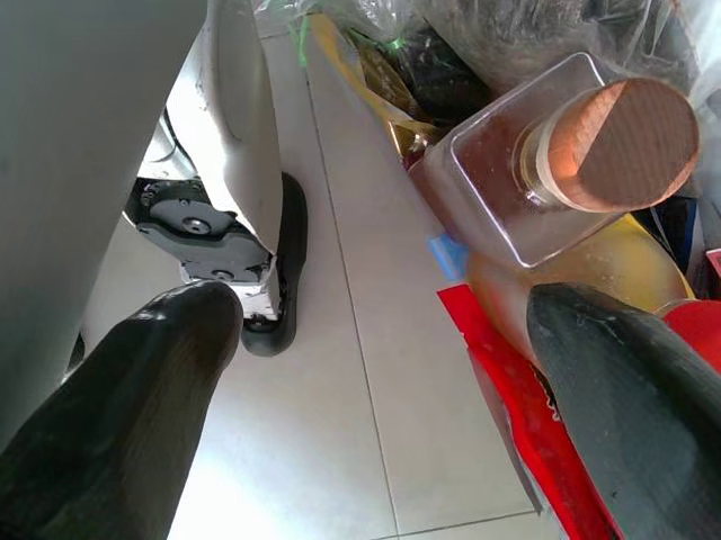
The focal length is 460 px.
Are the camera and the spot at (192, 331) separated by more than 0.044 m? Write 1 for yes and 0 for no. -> 1
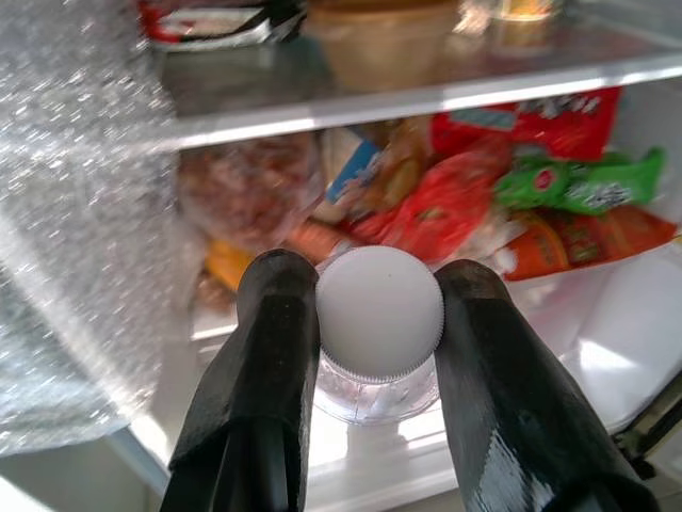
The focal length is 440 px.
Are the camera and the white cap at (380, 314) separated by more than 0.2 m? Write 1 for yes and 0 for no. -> 0
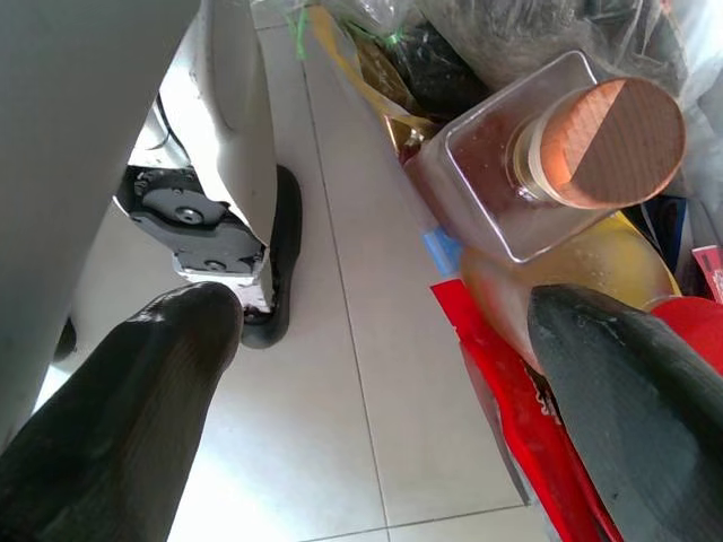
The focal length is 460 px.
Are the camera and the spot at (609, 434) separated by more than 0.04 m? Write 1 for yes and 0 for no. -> 1
